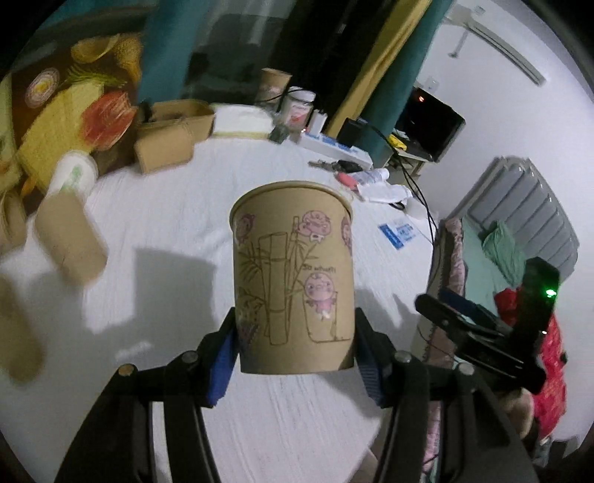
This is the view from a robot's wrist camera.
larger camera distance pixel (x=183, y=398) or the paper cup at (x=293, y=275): the paper cup at (x=293, y=275)
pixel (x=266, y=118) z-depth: 16.1 in
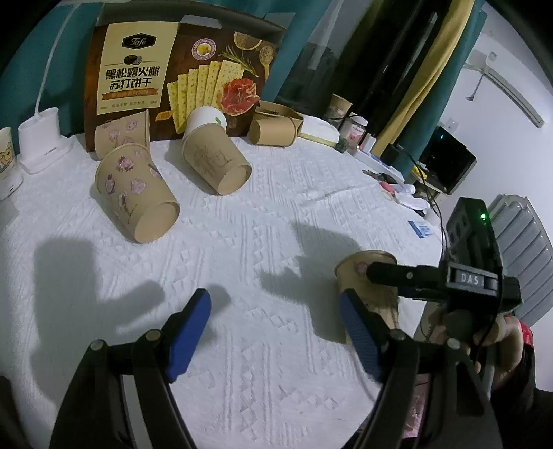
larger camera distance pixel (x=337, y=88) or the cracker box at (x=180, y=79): pixel (x=337, y=88)
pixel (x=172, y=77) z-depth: 9.0 in
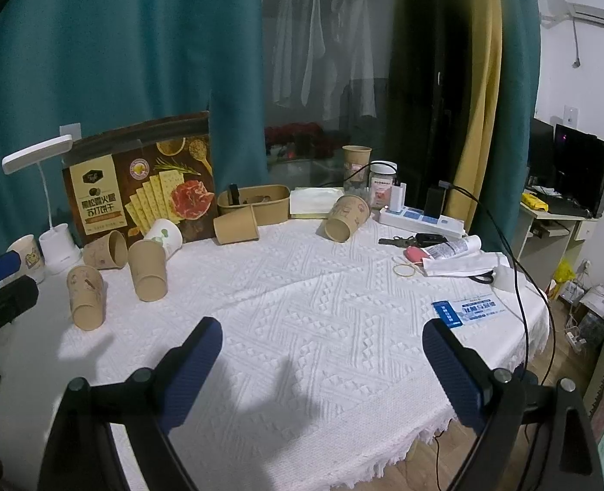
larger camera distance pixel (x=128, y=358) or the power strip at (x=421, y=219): the power strip at (x=421, y=219)
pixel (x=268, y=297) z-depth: 15.3 in
